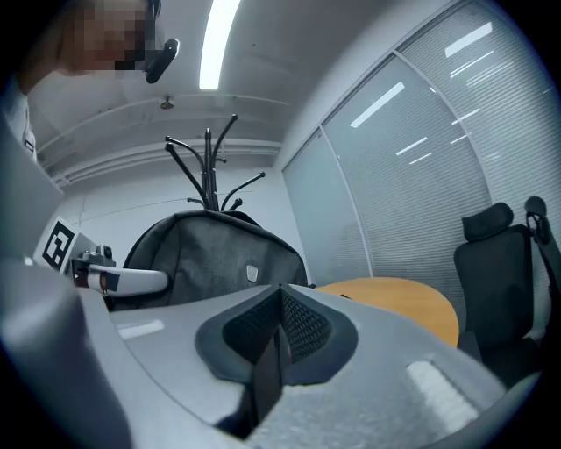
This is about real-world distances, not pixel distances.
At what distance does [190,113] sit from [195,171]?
3.179ft

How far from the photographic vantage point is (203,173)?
41.2 centimetres

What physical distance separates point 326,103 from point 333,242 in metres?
1.590

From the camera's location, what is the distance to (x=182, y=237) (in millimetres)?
154

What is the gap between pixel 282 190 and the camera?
89.08 inches

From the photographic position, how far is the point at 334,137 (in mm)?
1203

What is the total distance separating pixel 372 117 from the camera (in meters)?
0.807

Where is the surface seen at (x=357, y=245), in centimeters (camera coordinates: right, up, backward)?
(75.9, -24.1, -121.5)

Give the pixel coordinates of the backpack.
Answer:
(205, 253)

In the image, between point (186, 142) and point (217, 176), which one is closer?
point (186, 142)

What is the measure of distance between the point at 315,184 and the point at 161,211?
7.387ft

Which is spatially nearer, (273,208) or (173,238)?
(173,238)

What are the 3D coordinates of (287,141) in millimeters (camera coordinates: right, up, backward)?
(105, 1255, -1913)

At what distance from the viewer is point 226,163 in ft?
7.261

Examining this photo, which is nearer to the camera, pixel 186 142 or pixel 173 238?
pixel 173 238

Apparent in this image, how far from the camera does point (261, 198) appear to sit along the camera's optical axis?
7.115 ft

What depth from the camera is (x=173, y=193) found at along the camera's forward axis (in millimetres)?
1718

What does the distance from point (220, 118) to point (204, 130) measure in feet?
1.068
